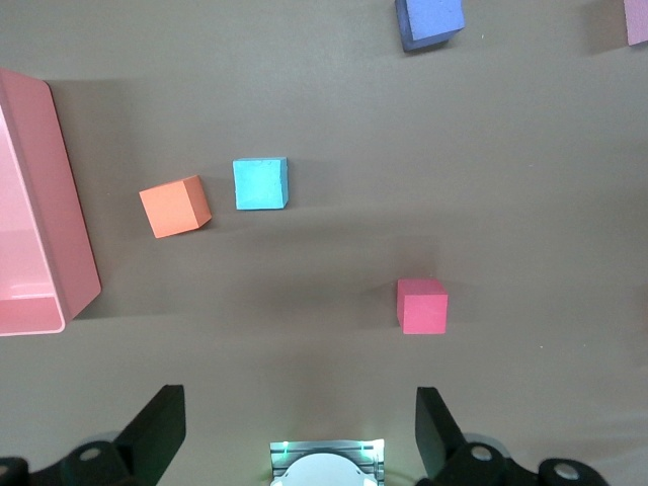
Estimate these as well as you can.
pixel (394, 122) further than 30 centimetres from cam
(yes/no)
yes

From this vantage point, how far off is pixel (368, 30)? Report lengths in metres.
0.487 metres

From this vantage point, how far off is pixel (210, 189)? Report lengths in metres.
0.545 metres

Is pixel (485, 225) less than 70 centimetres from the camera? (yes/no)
yes

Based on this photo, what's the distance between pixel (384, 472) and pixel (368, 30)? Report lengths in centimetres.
70.0 centimetres

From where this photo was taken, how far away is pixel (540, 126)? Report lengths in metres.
0.518 metres

